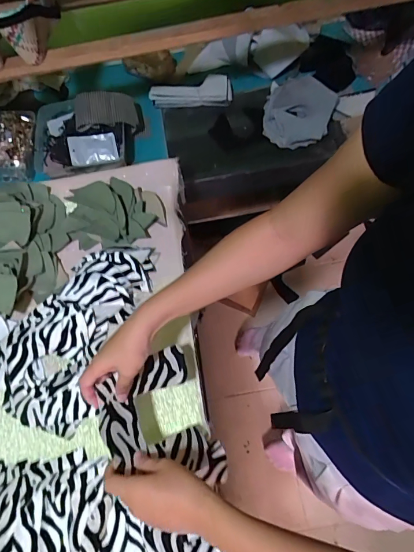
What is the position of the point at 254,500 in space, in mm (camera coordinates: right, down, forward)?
(145, 683, 1149)

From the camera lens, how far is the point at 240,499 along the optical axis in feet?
3.790

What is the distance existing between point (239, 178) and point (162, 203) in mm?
257

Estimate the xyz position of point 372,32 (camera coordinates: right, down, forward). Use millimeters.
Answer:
(427, -631, 977)

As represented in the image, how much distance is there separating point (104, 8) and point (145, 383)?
732 mm

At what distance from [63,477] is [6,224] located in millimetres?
396

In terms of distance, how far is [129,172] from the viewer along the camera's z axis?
2.246 ft

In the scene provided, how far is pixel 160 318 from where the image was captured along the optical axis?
0.448 m

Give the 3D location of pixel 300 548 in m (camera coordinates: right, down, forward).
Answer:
(0.083, 0.241, 0.335)

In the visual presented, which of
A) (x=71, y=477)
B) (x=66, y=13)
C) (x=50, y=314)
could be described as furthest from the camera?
(x=66, y=13)

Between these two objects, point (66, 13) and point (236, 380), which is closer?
point (66, 13)

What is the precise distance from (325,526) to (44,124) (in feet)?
4.340

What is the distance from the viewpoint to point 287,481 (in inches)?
46.24

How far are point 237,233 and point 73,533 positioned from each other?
1.423 ft

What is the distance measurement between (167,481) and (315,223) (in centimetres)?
30.5

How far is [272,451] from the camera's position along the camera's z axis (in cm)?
118.1

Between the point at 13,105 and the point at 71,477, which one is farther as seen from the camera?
the point at 13,105

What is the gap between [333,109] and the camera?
0.863m

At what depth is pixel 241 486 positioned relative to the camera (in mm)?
1171

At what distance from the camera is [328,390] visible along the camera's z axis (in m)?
0.415

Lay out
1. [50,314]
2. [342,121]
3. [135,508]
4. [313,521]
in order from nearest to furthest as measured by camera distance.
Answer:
[135,508]
[50,314]
[342,121]
[313,521]

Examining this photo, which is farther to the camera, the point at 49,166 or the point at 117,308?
the point at 49,166

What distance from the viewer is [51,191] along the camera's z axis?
0.694 metres
